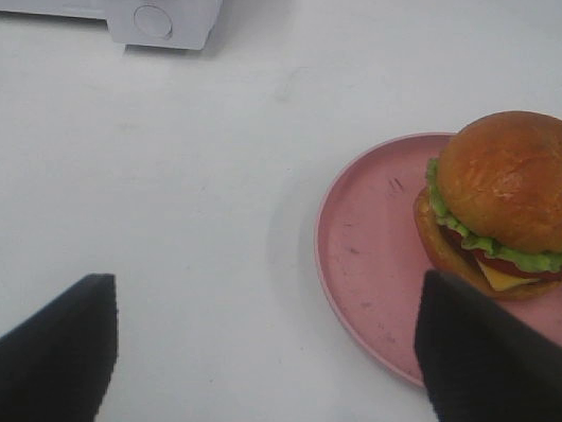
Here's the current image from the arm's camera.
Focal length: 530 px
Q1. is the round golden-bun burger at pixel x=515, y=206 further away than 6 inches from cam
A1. Yes

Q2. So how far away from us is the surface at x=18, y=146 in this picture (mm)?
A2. Around 447 millimeters.

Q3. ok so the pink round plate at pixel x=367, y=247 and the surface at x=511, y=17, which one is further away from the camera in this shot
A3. The surface at x=511, y=17 is further away.

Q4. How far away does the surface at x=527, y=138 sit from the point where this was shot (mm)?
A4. Approximately 296 millimeters.

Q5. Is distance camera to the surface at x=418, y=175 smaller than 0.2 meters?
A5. No

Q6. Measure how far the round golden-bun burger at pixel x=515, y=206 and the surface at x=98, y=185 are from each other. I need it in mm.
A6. Looks like 306 millimeters.

